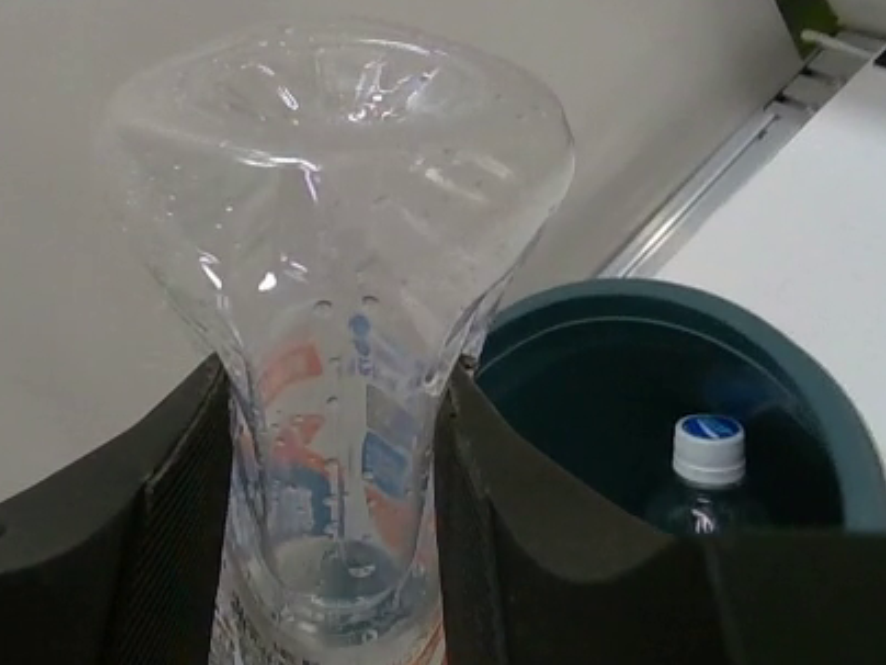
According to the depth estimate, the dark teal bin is 40.1 cm from the camera.
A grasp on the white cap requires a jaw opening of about 2.9 cm.
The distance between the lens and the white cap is 36.9 cm.
